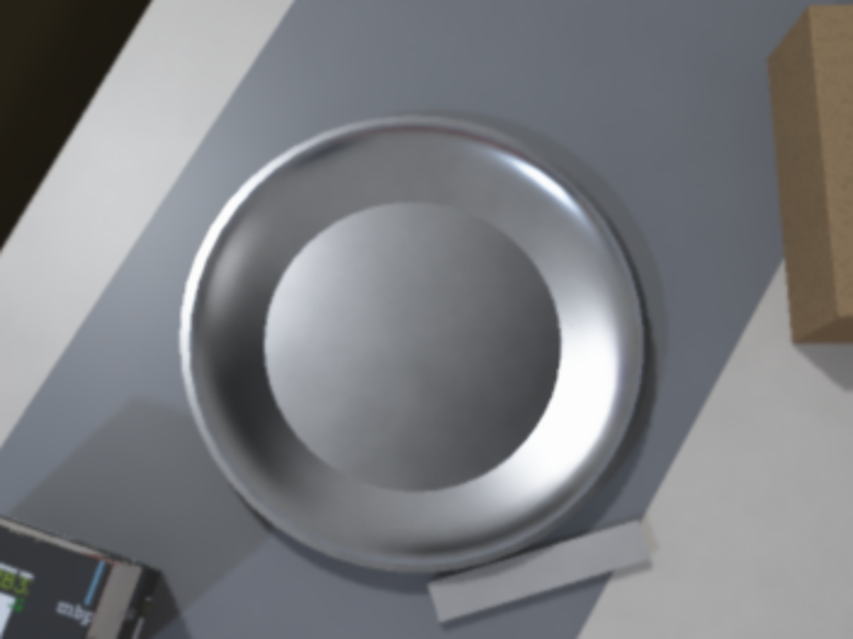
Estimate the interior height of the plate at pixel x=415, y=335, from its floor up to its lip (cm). 1.6 cm
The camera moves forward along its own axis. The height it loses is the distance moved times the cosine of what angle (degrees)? 16°
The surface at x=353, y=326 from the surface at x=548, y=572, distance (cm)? 14.4 cm
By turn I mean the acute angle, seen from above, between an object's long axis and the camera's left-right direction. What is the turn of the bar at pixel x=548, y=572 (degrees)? 17°
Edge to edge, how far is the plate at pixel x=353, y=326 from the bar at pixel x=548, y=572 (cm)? 0.7 cm
